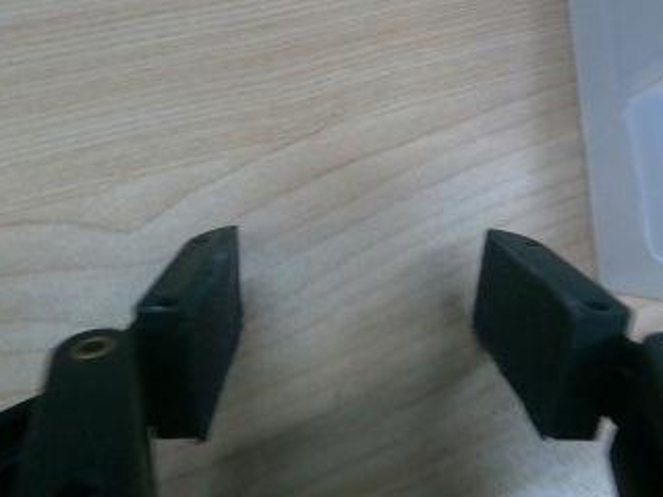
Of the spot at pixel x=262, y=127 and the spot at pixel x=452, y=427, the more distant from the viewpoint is the spot at pixel x=262, y=127.
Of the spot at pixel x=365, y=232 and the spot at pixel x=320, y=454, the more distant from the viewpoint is the spot at pixel x=365, y=232.
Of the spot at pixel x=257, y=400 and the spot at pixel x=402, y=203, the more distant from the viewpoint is the spot at pixel x=402, y=203.
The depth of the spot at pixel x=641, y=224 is 119 millimeters.
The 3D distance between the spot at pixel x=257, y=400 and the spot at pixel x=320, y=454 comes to 19 millimeters.
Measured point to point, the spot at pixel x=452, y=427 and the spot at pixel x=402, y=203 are 59 millimeters apart.
